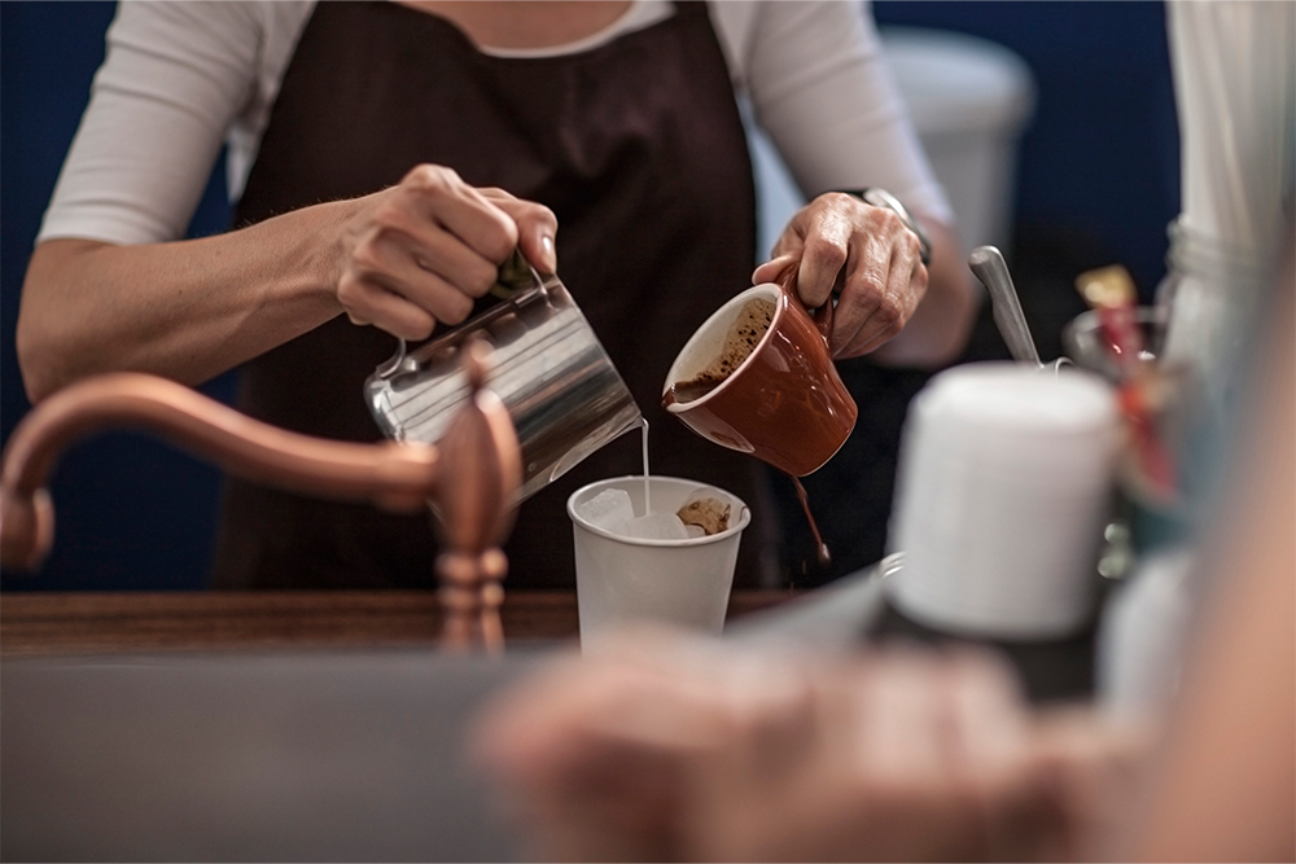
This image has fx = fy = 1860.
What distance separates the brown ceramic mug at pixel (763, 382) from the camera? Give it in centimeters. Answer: 91.4
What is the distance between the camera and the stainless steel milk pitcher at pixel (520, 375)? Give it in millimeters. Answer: 881
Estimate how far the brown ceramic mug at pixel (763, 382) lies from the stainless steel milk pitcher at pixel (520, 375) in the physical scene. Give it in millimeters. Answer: 122
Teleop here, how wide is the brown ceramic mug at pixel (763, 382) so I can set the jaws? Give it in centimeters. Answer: 9.2
